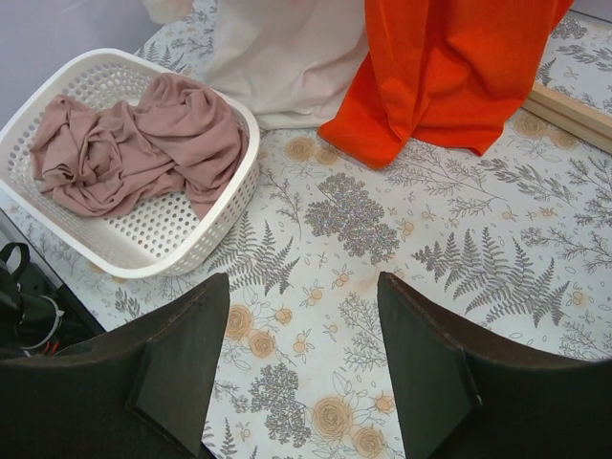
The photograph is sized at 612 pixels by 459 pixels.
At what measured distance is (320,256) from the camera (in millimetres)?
443

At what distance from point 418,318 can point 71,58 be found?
2.412ft

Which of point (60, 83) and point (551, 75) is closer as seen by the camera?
point (551, 75)

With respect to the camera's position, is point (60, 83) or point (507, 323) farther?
point (60, 83)

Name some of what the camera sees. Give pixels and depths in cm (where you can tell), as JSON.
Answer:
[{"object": "crumpled pink-brown garment", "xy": [143, 143], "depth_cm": 46.5}, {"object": "white basket", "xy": [143, 263]}, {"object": "floral table", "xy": [459, 239], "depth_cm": 42.0}]

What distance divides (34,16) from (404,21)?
0.545 metres

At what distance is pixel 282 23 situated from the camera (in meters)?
0.482

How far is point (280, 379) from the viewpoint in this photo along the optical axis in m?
0.401

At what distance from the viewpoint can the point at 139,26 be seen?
664 mm

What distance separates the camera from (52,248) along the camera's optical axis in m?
0.521

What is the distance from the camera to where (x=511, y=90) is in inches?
16.77

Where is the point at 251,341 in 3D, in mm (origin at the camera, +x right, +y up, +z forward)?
(-62, -121, 422)

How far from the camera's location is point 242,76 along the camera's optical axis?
52.2 cm

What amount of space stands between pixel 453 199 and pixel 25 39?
655 millimetres

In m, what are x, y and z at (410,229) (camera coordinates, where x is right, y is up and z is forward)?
(0.121, 0.005, 0.435)

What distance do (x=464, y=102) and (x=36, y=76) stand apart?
0.644 meters

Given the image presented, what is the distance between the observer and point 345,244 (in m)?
0.443

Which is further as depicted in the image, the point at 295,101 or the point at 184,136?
the point at 295,101
